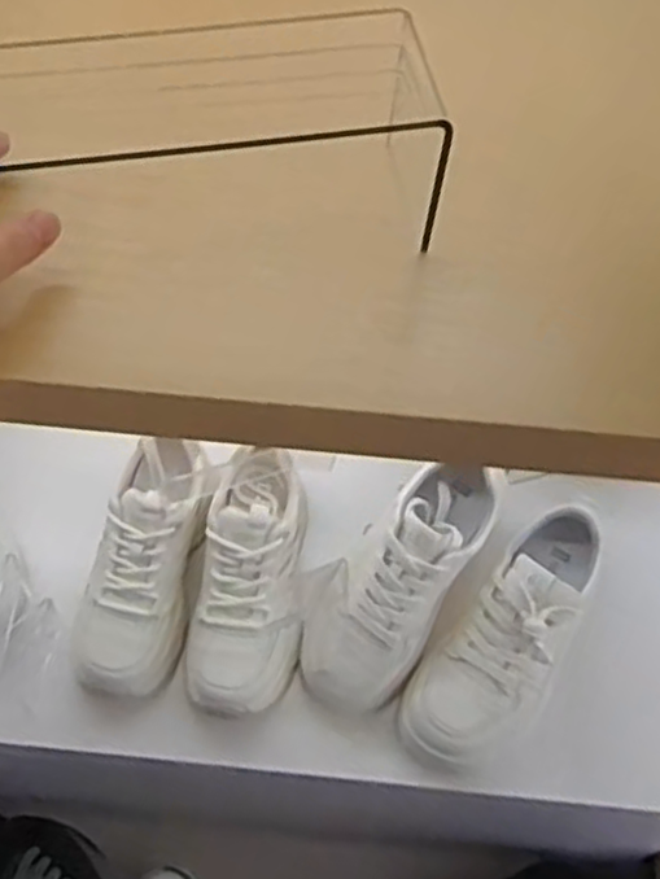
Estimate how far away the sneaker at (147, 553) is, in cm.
74.3
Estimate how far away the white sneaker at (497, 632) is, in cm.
71.5
